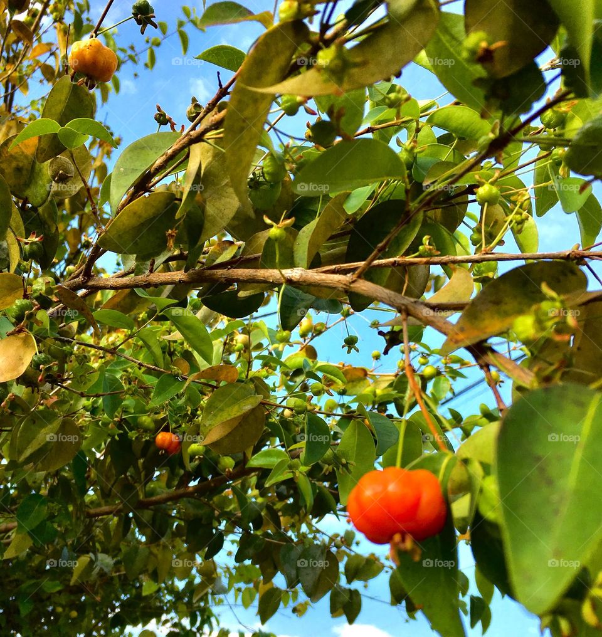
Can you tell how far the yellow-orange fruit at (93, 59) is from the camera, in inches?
~17.3 inches
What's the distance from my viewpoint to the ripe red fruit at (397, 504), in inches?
~8.2 inches
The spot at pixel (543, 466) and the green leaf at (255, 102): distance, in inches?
~5.0 inches
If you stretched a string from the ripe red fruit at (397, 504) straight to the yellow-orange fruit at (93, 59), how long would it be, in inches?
~12.4 inches
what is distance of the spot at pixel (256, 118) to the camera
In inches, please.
~9.8 inches
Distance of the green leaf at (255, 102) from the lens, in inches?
~9.7 inches
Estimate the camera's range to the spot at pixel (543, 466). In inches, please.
~7.6 inches
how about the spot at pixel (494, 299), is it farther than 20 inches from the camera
No
